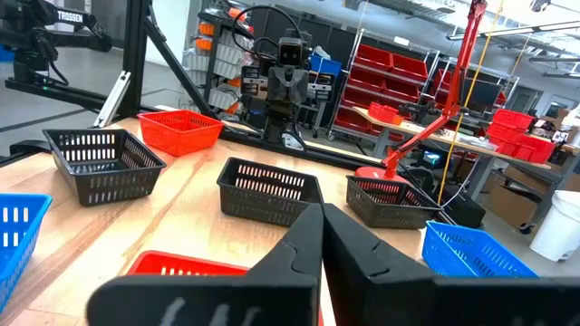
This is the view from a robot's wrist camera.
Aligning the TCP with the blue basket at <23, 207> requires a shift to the left.
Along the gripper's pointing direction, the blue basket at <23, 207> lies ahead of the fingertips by 139 mm.
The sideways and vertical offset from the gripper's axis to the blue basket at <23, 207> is 254 mm left and 73 mm down.
